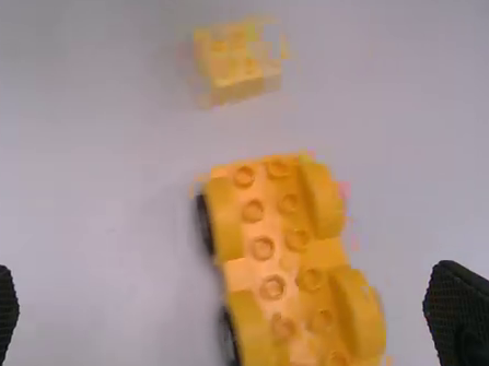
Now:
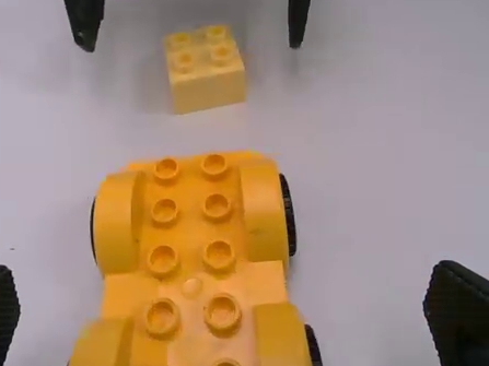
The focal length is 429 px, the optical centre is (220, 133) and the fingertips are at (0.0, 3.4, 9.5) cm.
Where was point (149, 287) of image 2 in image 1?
[257, 266]
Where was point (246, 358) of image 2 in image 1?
[331, 305]
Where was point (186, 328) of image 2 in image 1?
[289, 290]
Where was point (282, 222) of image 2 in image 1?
[339, 210]
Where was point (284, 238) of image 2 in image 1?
[341, 221]
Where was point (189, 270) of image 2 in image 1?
[281, 251]
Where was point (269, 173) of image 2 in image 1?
[324, 174]
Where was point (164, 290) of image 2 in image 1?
[267, 267]
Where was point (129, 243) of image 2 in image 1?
[238, 236]
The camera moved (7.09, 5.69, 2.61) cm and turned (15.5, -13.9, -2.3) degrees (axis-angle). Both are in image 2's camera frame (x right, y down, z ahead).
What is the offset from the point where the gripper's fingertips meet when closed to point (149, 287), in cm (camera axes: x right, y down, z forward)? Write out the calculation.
Match in image 1: (257, 266)
Lens distortion: small
Corrected for the turn = (257, 266) rotated by (-15.5, 13.9, 2.3) degrees = (371, 426)
Parallax in x = 371 - 149 = 222 px
Pixels from centre = 371 - 220 = 151 px
Depth = (focal length · move right - pixels from centre · move ahead) / parallax = (429 · 7.09 - 151 · 2.61) / 222 = (3041.61 - 394.11) / 222 = 2647.5 / 222 = 11.9 cm
Right of the camera = (x - centre x) · depth / focal length = (149 - 220) · 11.9 / 429 = -2.0 cm
Down from the camera = (y - centre y) · depth / focal length = (287 - 133) · 11.9 / 429 = 4.3 cm
From the fingertips = (right, down, depth) - fingertips = (-2.0, 4.3, 11.9) - (0.0, 3.4, 9.5) = (-2.0, 0.9, 2.4) cm
Between the fingers? no
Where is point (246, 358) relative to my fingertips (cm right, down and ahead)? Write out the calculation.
Match in image 1: (331, 305)
Lens distortion: small
Corrected for the turn = (331, 305) rotated by (-15.5, 13.9, 2.3) degrees = (474, 500)
Parallax in x = 474 - 246 = 228 px
Pixels from centre = 474 - 220 = 254 px
Depth = (focal length · move right - pixels from centre · move ahead) / parallax = (429 · 7.09 - 254 · 2.61) / 228 = (3041.61 - 662.94) / 228 = 2378.67 / 228 = 10.4 cm
Right of the camera = (x - centre x) · depth / focal length = (246 - 220) · 10.4 / 429 = 0.6 cm
Down from the camera = (y - centre y) · depth / focal length = (358 - 133) · 10.4 / 429 = 5.5 cm
From the fingertips = (right, down, depth) - fingertips = (0.6, 5.5, 10.4) - (0.0, 3.4, 9.5) = (0.6, 2.1, 0.9) cm
Between the fingers? no
